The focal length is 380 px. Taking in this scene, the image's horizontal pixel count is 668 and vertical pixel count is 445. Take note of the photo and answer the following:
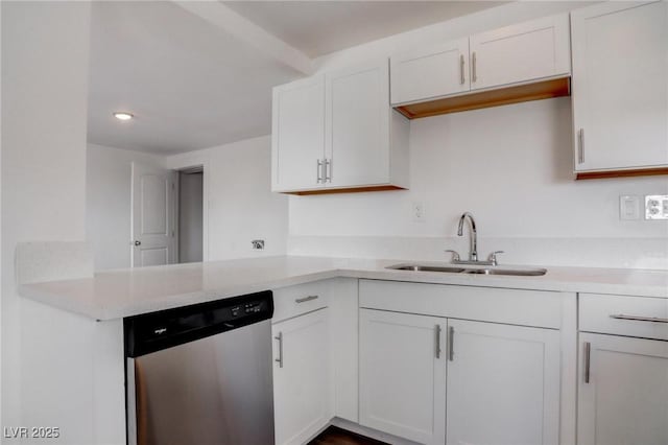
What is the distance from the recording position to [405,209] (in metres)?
2.35

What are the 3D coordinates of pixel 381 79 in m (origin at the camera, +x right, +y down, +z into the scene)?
(0.26, -0.79, 2.10)

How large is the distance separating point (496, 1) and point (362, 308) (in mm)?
1760

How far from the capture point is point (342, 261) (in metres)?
2.20

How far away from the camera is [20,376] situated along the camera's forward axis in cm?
127

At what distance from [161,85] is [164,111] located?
2.14 ft

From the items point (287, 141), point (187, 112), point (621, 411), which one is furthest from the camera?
point (187, 112)

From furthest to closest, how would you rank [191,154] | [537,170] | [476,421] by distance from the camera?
[191,154], [537,170], [476,421]

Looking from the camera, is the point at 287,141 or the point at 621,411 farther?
the point at 287,141

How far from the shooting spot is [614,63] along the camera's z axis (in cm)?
158

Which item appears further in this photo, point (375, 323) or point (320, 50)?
point (320, 50)

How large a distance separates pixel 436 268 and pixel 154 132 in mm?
3479

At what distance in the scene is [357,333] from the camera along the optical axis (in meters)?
1.85

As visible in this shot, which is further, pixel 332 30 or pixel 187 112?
pixel 187 112

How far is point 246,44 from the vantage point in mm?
2145

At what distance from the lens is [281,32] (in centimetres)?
228

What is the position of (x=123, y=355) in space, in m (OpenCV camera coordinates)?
(-0.58, 0.37, 1.04)

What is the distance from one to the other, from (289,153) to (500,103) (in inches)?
49.8

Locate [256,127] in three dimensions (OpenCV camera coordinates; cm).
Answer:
(-84, -102, 407)

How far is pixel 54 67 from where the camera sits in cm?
133

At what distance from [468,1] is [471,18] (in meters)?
0.13

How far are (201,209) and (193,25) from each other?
4.62m

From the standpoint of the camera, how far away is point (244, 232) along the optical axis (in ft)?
15.2
